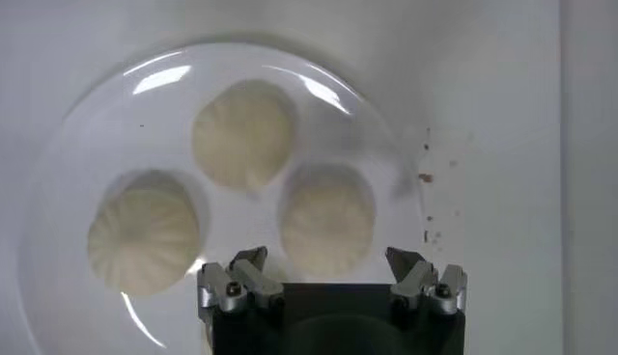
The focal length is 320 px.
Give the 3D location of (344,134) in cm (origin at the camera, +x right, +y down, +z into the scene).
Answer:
(2.7, -3.8, 27.4)

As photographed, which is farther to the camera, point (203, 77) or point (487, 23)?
point (487, 23)

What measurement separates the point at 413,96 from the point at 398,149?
0.05 m

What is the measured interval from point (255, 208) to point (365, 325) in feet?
0.53

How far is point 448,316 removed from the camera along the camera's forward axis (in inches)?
5.62

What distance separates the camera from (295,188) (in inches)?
10.77

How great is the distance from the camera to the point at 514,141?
306 millimetres

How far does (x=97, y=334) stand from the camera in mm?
249

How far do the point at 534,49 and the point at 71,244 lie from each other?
45.2 centimetres

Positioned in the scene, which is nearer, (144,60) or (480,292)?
(144,60)

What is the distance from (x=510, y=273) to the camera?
0.30 meters

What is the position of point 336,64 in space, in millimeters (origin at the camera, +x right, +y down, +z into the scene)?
(21, -103, 282)

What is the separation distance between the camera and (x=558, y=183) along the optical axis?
0.31 meters

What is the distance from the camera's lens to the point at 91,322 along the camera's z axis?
249mm

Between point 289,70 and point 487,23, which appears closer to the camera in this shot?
point 289,70

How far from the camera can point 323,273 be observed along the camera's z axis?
0.908 ft

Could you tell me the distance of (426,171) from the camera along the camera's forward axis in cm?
29.2

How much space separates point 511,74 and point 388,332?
292 mm

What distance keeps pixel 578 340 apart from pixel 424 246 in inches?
7.50

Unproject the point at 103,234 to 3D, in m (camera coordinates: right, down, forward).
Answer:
(-0.166, 0.045, 0.250)
